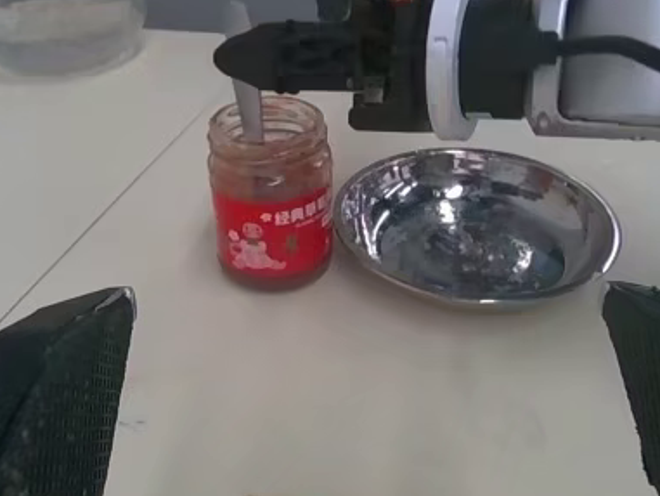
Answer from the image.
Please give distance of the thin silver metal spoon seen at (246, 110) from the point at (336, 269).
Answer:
97 mm
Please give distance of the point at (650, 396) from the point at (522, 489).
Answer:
168 mm
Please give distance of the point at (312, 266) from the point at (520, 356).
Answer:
104 mm
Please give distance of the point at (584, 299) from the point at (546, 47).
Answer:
143 mm
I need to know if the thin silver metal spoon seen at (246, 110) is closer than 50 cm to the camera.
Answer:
Yes
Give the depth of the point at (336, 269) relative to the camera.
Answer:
348 mm
